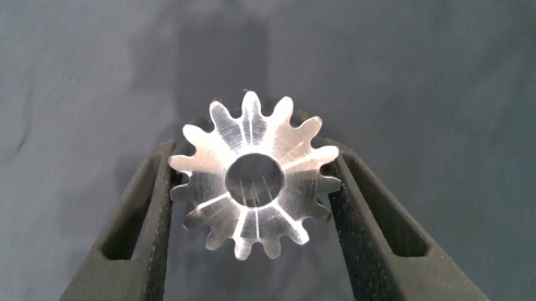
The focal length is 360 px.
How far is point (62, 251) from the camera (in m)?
0.189
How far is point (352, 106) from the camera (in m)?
0.167
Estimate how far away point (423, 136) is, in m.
0.172
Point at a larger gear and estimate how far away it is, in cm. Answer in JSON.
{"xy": [292, 158], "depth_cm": 9.9}
